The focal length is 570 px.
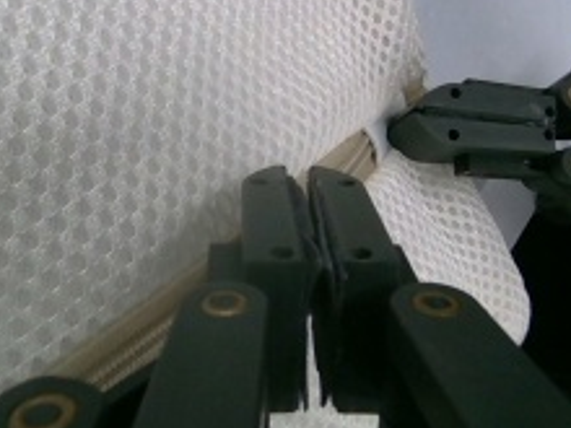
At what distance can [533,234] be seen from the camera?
0.262 metres

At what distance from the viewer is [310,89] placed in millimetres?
135

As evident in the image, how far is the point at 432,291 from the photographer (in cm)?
7.4

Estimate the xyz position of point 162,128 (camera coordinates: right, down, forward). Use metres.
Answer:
(-0.024, -0.016, 0.105)

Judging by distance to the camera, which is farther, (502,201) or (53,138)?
(502,201)

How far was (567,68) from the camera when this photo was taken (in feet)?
1.018

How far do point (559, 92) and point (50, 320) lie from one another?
14.0 centimetres

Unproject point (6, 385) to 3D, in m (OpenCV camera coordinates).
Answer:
(-0.040, 0.025, 0.080)

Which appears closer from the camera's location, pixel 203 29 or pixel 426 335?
pixel 426 335

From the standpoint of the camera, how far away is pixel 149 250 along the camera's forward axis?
0.333 feet

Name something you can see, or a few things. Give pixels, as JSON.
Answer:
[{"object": "zipper band", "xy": [123, 335]}]

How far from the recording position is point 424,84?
178 mm

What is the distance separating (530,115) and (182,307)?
0.400ft

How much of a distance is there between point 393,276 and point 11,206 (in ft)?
0.191

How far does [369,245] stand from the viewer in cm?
8.2

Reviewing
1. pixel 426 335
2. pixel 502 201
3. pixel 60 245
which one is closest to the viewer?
pixel 426 335

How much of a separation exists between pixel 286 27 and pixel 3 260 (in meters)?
0.082

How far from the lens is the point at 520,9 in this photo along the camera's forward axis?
0.257m
